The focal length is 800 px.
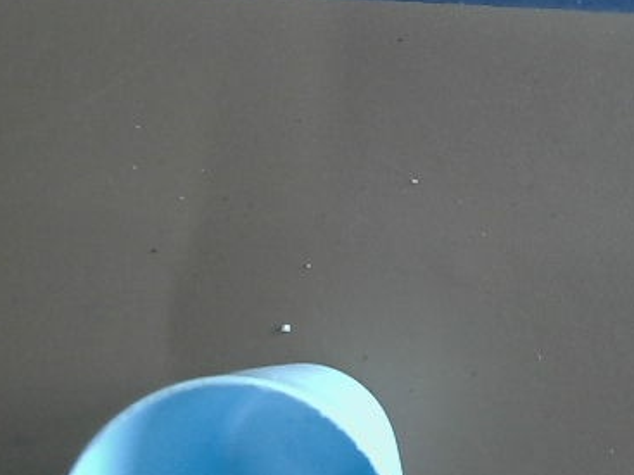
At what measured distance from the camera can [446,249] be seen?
0.796 feet

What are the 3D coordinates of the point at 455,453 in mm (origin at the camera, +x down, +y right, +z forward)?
(65, 42, 243)

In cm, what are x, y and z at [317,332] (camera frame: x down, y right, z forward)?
(2.9, 0.0, 25.0)

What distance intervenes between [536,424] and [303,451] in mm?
71

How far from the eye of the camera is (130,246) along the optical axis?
26.0 cm

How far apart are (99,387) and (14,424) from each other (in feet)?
0.10

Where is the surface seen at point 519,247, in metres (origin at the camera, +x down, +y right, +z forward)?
(0.003, 0.061, 0.239)

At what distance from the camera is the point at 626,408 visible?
23.4 centimetres

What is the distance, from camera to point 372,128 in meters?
0.25

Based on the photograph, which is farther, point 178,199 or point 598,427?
point 178,199

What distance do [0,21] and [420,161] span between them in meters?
0.14

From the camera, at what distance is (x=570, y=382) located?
9.32 inches

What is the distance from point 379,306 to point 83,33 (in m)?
0.13

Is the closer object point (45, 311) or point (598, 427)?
point (598, 427)

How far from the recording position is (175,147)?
0.26 m

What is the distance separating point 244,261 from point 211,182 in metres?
0.03

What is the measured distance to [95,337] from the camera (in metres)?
0.26

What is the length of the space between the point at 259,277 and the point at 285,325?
0.67 inches

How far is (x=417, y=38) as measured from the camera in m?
0.24

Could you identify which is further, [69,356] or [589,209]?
[69,356]

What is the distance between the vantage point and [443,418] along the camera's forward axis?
0.799 ft
